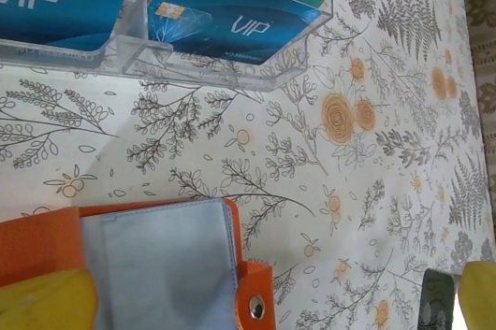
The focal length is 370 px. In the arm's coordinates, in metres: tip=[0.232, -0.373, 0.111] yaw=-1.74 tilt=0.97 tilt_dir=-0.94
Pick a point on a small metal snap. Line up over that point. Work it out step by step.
Small metal snap: pixel (257, 304)
Where the gripper would land: (144, 261)
Gap right in the picture ≈ 0.036 m
Gap up in the picture ≈ -0.018 m
Picture right, in the arm's axes = (cos(yaw), sin(yaw)) = (cos(-1.74), sin(-1.74)) = (-0.168, -0.986)
Picture up, in the arm's axes = (-sin(yaw), cos(yaw)) = (0.986, -0.168)
Move = gap right * picture right + gap up * picture up = 0.036 * (-0.168, -0.986) + (-0.018) * (0.986, -0.168) = (-0.024, -0.032) m
New position = tip + move = (0.232, -0.373) + (-0.024, -0.032) = (0.208, -0.405) m
Length of the move = sqrt((-0.024)^2 + (-0.032)^2) = 0.040 m
Lined up to begin with (within 0.02 m)? 0.040 >= 0.02, so no
